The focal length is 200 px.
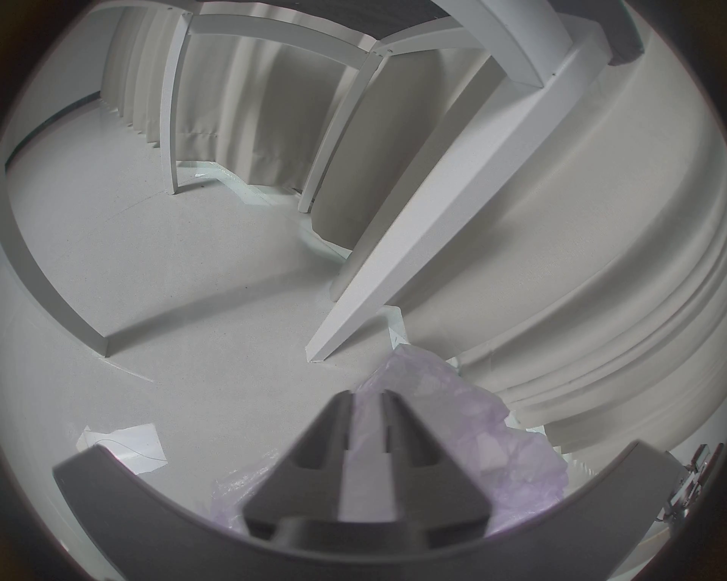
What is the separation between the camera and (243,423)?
0.654 ft

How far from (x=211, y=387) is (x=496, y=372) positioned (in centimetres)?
47.1

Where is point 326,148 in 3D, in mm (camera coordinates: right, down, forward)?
(-74, -298, 352)

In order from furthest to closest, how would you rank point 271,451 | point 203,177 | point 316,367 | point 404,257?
point 203,177 > point 316,367 > point 271,451 > point 404,257

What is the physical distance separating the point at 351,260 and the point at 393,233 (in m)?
0.185

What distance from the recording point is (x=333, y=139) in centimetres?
33.6

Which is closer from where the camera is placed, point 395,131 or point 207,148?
point 395,131

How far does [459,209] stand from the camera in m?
0.090

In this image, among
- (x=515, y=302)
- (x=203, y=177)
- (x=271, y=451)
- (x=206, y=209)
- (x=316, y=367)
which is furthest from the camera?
(x=203, y=177)

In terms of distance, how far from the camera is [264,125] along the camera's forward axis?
30.5 centimetres

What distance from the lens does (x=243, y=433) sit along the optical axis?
193 millimetres

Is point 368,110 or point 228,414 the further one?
point 368,110

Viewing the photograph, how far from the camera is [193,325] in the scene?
0.230m

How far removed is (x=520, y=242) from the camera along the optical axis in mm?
216

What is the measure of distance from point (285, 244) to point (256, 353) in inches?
9.29

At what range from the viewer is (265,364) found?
257 millimetres

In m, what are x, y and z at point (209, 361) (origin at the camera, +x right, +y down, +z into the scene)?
(-0.211, 0.098, 0.219)

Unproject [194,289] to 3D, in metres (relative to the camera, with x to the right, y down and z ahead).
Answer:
(-0.271, -0.003, 0.257)

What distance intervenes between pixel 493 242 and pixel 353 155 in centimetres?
26.9

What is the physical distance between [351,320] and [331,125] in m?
0.381

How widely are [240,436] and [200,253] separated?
0.306m

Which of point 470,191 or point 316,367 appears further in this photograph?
point 316,367

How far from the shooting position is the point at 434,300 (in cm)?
33.7
